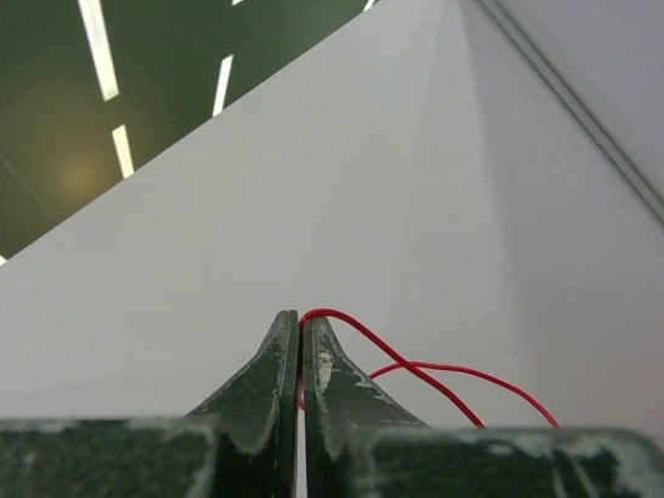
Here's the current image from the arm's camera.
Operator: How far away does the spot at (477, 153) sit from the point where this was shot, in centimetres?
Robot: around 92.7 cm
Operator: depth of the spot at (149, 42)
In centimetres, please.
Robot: around 258.5 cm
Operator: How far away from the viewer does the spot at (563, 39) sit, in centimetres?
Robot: around 93.8 cm
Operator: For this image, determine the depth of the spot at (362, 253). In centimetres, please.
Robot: around 83.2 cm
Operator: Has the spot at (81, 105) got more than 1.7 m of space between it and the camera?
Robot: yep
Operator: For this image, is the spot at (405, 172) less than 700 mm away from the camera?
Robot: nope
